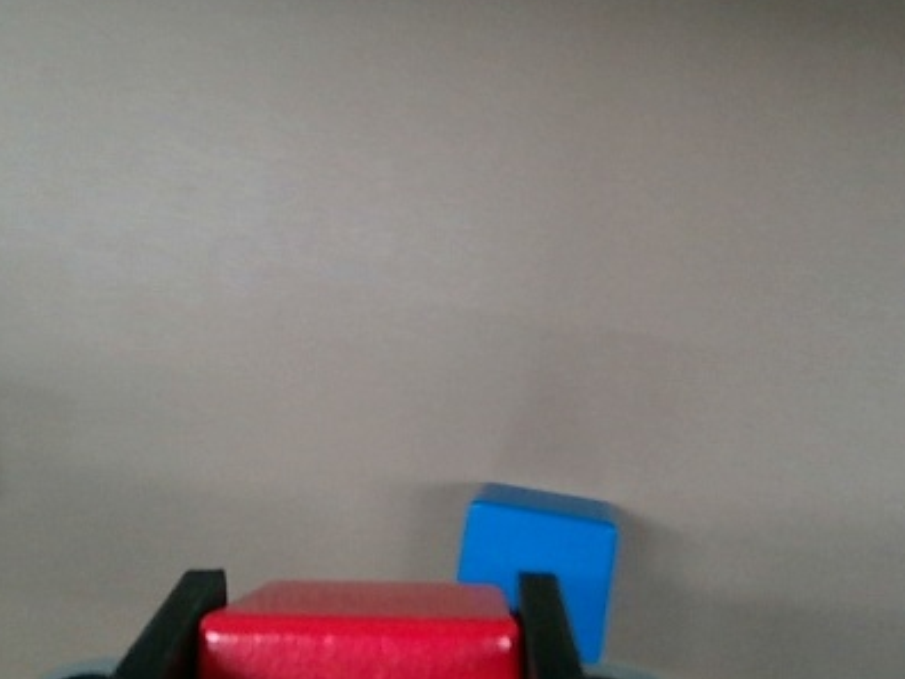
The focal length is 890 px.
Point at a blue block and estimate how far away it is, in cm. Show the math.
Location: (522, 526)
Opposite edges: (459, 558), (610, 583)
Span in the image = √((610 - 459)² + (583 - 558)²) = 153 px
Real span ≈ 4.8 cm
Distance = focal length · real span / span in the image = 890 · 4.8 / 153 = 27.9 cm
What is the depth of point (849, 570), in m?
0.314
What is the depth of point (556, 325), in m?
0.337
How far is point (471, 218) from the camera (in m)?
0.345
